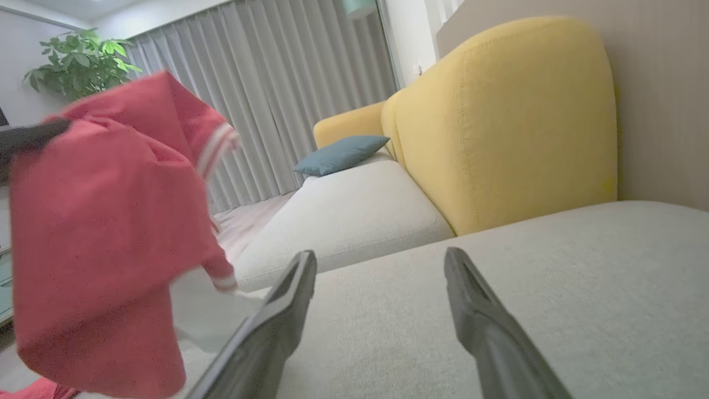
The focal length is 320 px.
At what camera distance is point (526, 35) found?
54.9cm

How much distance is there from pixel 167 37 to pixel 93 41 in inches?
31.46

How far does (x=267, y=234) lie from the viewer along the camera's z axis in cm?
93.3

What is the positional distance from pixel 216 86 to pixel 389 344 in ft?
13.511

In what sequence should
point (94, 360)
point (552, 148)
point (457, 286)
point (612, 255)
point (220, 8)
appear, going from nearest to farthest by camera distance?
point (457, 286) → point (94, 360) → point (612, 255) → point (552, 148) → point (220, 8)

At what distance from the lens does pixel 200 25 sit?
372.0cm

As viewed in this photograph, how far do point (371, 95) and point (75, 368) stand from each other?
383.3 centimetres

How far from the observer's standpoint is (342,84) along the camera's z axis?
12.385 feet

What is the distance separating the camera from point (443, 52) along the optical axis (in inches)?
66.91

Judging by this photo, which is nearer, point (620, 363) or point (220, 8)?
point (620, 363)

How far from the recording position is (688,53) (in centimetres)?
42.5

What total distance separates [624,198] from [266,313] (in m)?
0.759

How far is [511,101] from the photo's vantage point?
55.2 centimetres

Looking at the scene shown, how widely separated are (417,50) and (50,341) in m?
2.416

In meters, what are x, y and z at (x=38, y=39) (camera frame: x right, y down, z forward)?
(-2.792, -1.411, 2.989)

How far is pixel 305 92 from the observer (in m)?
3.808

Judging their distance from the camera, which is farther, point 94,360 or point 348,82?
point 348,82

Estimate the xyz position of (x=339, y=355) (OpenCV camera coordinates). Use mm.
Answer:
(-15, 150, 294)

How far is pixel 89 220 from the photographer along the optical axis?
0.188 meters

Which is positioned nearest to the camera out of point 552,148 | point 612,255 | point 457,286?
point 457,286

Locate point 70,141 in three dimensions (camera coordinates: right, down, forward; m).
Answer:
(-0.172, -0.035, 0.203)

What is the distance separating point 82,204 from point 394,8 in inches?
118.45

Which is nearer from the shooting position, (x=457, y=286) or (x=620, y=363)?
(x=457, y=286)
